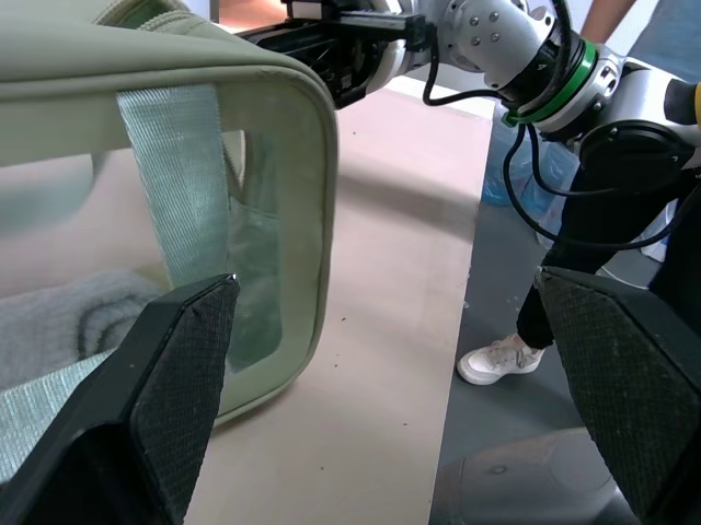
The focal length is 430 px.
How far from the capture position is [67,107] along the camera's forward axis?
10.2cm

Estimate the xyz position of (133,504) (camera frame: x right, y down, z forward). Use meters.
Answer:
(-0.031, 0.034, 0.060)

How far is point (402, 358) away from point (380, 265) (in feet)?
0.270

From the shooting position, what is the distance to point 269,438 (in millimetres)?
193

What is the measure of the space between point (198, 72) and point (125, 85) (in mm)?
20

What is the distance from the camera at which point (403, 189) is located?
1.307 ft

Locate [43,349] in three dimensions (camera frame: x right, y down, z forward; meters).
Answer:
(-0.151, 0.042, 0.206)

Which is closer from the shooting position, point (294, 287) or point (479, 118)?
point (294, 287)

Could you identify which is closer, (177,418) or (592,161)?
(177,418)

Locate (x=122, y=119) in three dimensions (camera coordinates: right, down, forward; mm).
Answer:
(-61, -38, 112)

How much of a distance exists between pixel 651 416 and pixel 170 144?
128 millimetres

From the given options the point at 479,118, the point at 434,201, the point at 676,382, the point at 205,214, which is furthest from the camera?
the point at 479,118

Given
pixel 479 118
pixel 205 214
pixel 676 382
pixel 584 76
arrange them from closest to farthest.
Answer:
pixel 676 382, pixel 205 214, pixel 584 76, pixel 479 118

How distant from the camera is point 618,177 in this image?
1.018 feet

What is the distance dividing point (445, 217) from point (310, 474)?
25.0cm

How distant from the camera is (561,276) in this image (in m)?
0.094

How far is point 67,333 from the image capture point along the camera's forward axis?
0.214 m

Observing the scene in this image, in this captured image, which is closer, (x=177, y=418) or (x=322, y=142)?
(x=177, y=418)

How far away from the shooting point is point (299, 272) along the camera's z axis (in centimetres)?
19.0

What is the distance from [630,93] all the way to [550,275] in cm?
27.1

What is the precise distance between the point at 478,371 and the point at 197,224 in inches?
41.50

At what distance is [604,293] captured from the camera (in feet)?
0.257

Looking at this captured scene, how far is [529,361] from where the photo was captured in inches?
42.90
